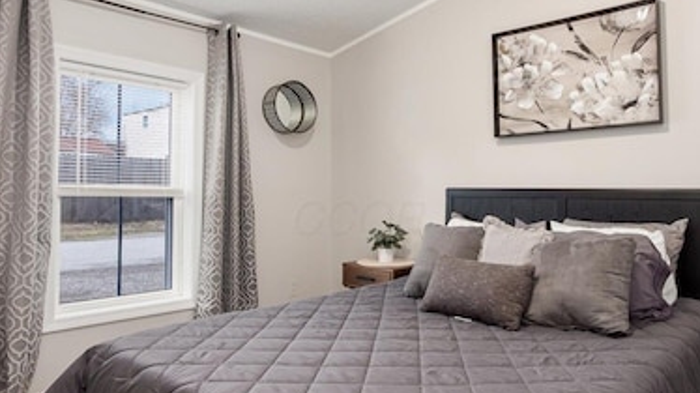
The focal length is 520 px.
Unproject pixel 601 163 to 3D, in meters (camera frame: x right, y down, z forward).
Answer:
(1.39, -0.18, 2.74)

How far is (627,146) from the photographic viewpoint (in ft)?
8.66

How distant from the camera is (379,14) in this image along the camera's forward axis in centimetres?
380

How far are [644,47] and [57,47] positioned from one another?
313cm

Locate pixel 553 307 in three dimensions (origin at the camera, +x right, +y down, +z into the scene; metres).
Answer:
(0.82, 0.45, 2.00)

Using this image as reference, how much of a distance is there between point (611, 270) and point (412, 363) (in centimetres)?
94

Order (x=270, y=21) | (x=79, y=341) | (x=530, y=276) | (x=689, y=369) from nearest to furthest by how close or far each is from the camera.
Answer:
(x=689, y=369)
(x=530, y=276)
(x=79, y=341)
(x=270, y=21)

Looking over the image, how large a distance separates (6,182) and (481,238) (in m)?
2.39

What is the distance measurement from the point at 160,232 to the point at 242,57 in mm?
1346

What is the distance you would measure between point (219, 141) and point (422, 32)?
158 centimetres

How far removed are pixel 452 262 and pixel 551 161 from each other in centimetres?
109

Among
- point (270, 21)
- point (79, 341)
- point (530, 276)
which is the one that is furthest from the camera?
point (270, 21)

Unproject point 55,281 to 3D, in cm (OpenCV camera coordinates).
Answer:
(-162, 48, 313)

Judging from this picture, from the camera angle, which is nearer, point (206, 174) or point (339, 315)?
point (339, 315)

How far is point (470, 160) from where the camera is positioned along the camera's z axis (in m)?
3.38

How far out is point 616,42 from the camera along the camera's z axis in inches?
104

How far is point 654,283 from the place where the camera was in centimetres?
205

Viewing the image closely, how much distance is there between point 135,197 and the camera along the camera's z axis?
11.6 ft

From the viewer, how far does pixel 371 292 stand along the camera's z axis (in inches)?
109

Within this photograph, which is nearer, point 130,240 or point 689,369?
point 689,369

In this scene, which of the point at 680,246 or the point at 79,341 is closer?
the point at 680,246

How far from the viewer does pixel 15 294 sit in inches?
111

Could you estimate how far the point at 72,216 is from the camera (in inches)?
130
